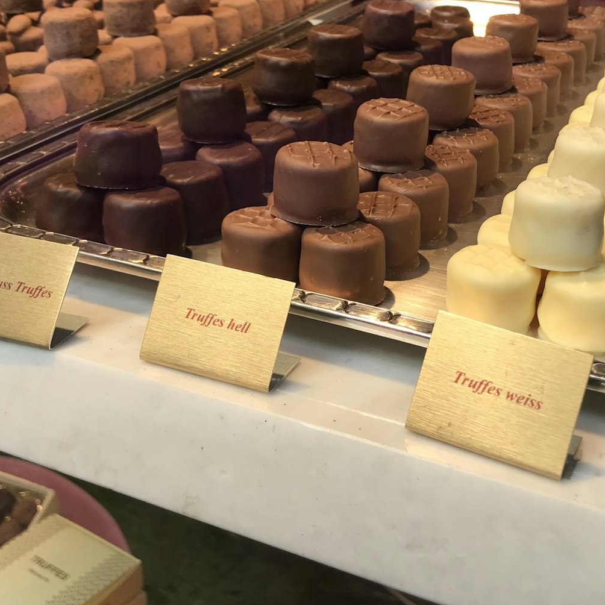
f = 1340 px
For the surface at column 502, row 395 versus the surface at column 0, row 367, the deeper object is the surface at column 0, row 367.
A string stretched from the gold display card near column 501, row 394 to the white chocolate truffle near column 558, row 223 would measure 6.5 centimeters.
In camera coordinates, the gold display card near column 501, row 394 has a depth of 38.6 centimeters.
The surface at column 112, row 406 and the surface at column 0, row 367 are 4.4 centimeters apart.
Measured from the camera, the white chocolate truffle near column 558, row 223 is 42.1 centimeters away.
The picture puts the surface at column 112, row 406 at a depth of 42.9 centimeters.
